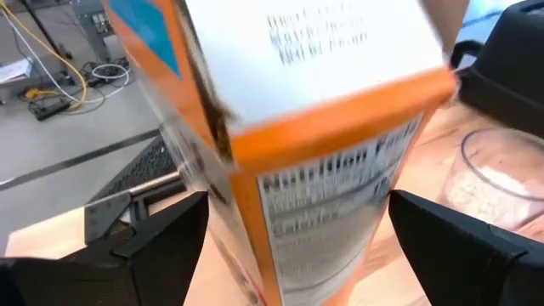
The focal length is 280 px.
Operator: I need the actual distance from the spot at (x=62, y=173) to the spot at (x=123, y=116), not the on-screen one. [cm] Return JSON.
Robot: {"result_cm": 58}
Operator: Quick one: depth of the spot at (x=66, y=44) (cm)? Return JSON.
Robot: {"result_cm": 278}
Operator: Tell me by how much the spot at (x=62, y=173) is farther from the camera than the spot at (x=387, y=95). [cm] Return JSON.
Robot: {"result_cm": 164}
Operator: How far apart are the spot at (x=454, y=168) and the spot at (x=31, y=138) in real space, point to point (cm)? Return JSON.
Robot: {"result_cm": 256}
